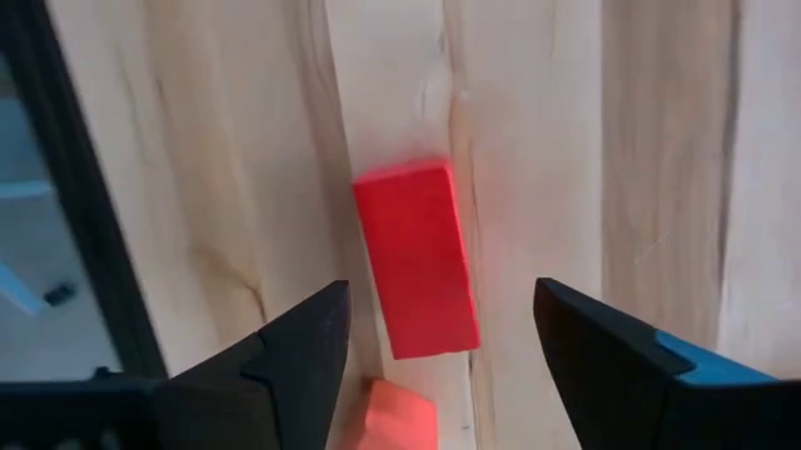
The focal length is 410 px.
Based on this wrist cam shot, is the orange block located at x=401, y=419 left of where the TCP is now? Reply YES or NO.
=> YES
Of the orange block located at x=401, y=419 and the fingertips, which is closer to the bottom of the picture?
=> the orange block located at x=401, y=419
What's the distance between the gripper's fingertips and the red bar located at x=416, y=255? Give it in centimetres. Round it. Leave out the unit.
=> 2
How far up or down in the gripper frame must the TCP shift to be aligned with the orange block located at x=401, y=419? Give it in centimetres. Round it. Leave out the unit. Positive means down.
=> 7
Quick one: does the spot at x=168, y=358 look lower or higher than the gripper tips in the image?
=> lower
